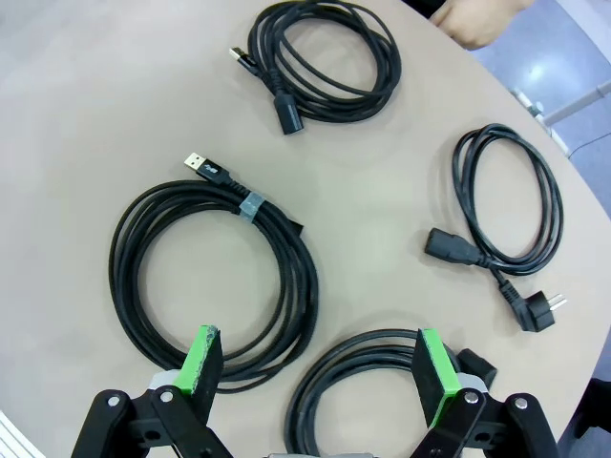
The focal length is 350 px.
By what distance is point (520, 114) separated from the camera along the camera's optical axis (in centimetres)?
32.9

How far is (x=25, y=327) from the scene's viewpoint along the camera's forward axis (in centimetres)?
21.4

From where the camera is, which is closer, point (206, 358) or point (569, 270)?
point (206, 358)

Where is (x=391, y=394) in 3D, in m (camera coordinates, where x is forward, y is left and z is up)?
(0.261, -0.070, -0.131)

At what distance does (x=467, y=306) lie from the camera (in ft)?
0.93

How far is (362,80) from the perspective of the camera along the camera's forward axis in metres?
0.30

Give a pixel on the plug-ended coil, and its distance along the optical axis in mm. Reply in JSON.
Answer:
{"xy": [557, 210], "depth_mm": 318}

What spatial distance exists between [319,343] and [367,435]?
0.304 feet

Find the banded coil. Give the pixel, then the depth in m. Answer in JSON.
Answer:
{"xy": [250, 208], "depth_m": 0.239}

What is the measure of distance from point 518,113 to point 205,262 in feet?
1.21

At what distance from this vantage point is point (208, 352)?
11.6 cm

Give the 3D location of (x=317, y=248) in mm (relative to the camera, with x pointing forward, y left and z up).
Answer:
(267, -7, -9)

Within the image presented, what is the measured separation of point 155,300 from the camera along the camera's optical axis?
0.784 feet

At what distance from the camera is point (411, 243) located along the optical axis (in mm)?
281

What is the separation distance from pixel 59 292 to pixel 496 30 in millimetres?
597

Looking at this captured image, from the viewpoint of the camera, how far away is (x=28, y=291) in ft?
0.72

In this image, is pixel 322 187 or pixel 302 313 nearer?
pixel 302 313

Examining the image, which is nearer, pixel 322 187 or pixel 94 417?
pixel 94 417

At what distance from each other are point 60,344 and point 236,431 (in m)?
0.16
